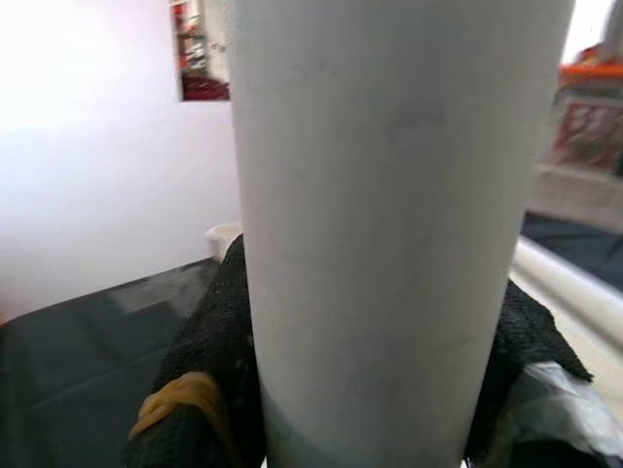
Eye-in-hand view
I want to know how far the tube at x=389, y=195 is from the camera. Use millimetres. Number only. 48
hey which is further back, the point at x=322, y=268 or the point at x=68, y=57 point at x=68, y=57
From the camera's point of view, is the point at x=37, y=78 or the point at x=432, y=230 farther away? point at x=37, y=78
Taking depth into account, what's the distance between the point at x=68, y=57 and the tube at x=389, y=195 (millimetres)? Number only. 996
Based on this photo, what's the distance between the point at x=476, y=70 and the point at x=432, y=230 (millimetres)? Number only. 19
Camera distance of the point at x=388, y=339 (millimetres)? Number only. 52
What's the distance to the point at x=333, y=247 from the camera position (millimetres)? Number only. 51
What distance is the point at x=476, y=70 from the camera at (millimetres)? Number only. 45
